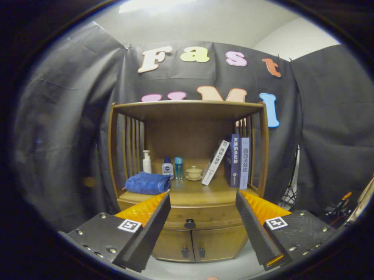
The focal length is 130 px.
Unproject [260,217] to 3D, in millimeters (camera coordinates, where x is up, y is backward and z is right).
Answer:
(-71, -70, 56)

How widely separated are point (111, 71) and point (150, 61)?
14.62 inches

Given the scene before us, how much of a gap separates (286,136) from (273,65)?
94.4cm

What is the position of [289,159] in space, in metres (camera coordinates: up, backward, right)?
(-0.180, -0.804, 0.856)

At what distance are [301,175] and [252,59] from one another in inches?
54.64

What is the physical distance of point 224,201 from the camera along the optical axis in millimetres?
380

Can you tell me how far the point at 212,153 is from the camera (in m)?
0.747

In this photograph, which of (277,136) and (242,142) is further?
(277,136)

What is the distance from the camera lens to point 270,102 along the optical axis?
0.814m

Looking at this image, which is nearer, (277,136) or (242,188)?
(242,188)

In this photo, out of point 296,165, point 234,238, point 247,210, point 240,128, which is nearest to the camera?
point 247,210

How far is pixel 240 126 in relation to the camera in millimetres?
663

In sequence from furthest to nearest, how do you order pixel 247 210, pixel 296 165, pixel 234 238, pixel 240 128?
pixel 296 165 → pixel 240 128 → pixel 234 238 → pixel 247 210

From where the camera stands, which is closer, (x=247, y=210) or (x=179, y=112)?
(x=247, y=210)

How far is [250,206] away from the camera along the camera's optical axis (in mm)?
90

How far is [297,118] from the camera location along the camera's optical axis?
0.801m

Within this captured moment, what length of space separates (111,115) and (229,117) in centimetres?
53.2

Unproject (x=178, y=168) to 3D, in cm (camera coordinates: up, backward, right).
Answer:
(-17.1, -65.4, -4.6)

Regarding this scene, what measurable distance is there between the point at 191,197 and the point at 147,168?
306 mm

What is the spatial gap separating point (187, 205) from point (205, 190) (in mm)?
144

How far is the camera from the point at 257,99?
32.97 inches

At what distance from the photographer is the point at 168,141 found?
2.489ft

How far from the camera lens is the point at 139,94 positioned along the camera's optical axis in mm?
889
